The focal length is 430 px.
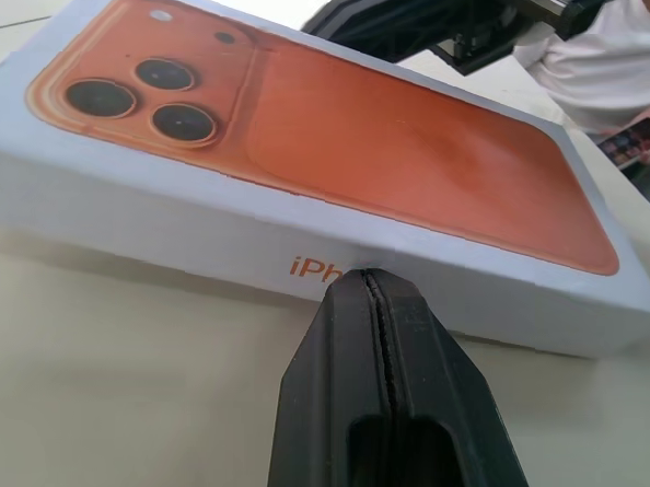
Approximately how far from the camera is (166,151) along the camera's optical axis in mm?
92

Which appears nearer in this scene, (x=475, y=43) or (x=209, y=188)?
(x=209, y=188)

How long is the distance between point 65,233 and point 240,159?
0.041 meters

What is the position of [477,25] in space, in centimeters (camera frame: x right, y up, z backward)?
(5.9, 8.5, -16.6)

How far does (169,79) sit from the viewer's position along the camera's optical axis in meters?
0.109

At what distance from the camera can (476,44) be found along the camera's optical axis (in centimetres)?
17.4

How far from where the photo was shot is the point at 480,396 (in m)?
0.062

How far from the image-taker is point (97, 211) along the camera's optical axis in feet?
0.289

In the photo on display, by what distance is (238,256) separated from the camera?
9.5 centimetres

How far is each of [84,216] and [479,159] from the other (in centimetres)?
11.1

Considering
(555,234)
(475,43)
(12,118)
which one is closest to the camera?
(12,118)

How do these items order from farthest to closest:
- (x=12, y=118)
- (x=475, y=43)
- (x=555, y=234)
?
(x=475, y=43) > (x=555, y=234) > (x=12, y=118)

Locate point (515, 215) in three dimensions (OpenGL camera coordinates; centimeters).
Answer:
(5.3, 0.8, -12.0)

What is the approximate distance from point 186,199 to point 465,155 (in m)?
0.088

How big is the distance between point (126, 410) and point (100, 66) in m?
0.081

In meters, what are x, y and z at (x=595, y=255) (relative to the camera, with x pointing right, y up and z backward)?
(0.076, -0.003, -0.120)

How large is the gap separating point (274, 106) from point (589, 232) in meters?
0.099

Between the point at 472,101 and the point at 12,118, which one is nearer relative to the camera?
the point at 12,118

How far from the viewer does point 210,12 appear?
0.139m

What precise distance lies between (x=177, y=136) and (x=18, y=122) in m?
0.030

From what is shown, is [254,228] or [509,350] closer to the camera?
[254,228]

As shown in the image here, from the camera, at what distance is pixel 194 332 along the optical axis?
109 mm

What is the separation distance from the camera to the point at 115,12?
0.121 m
